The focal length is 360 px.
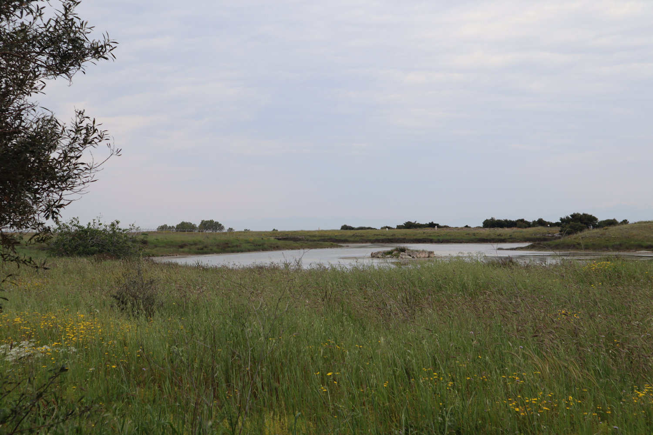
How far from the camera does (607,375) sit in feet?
12.6

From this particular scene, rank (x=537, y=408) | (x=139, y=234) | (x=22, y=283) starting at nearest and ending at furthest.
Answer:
(x=537, y=408) < (x=22, y=283) < (x=139, y=234)

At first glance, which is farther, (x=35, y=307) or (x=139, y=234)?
(x=139, y=234)

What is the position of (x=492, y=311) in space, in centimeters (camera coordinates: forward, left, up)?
(595, -275, -155)

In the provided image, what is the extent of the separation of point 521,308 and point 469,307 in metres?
1.22

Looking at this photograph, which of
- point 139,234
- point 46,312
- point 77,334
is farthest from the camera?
point 139,234

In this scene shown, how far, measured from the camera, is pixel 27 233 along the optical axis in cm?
461

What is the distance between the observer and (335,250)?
57438 millimetres

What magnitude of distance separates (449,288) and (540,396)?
22.2ft

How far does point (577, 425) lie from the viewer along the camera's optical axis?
112 inches

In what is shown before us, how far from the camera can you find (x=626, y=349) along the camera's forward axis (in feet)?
13.3

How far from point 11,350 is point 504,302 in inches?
291

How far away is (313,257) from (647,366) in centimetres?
3916

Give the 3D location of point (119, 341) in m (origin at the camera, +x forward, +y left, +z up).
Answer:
(5.10, 2.94, -1.76)

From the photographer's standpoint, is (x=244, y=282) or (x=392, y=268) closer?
(x=244, y=282)

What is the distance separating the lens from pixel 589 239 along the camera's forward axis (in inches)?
1715

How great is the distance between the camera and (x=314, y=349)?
457 cm

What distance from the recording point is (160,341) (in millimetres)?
4879

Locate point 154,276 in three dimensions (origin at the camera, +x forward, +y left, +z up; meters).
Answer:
(12.57, 6.02, -2.06)

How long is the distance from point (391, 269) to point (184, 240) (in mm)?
49967

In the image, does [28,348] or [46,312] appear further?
[46,312]

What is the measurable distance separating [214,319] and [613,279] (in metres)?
11.5

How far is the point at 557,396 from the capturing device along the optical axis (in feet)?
10.5
